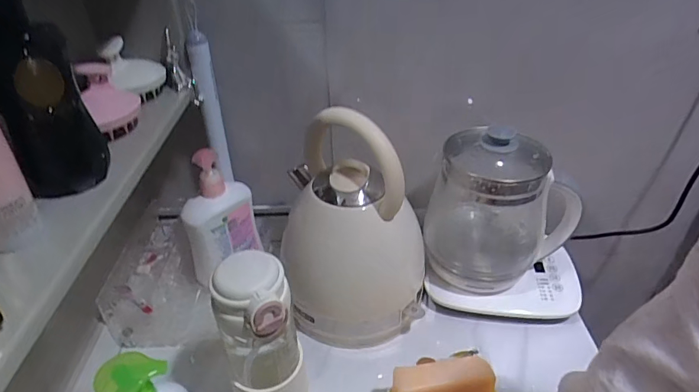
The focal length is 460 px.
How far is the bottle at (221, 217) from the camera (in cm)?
60.1
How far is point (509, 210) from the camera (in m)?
0.523
